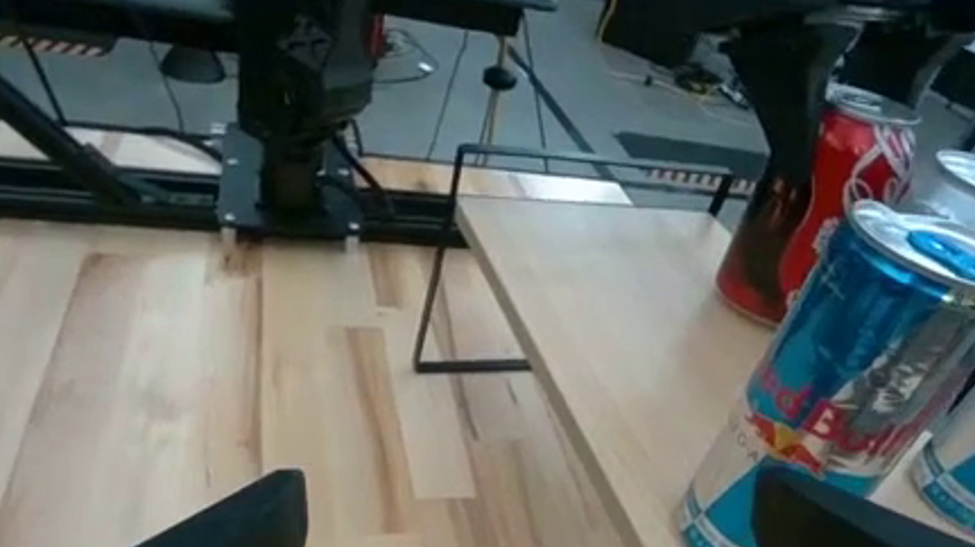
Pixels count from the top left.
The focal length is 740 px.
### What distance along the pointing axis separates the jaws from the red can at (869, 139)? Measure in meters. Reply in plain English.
Measured along the approach axis, the fingertips are short of the red can at (869, 139) by 0.270 m.

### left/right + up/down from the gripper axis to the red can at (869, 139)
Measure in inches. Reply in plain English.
To center the red can at (869, 139) on the tool axis, the gripper moves 7.1 in right and 1.4 in up.

